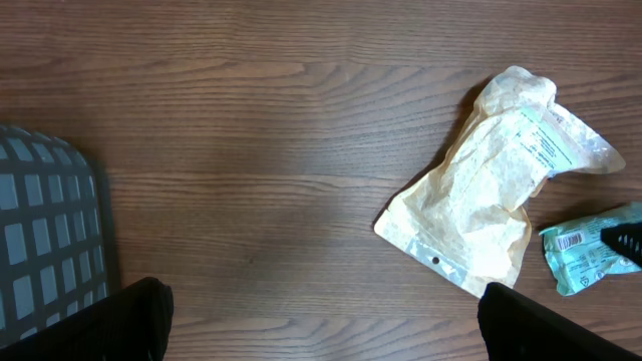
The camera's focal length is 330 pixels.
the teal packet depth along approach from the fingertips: 0.201 metres
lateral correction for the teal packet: right
